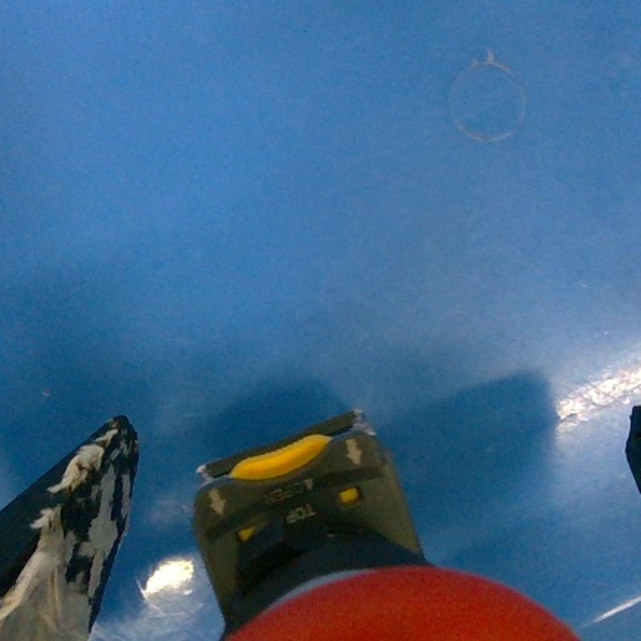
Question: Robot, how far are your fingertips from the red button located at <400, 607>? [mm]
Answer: 43 millimetres

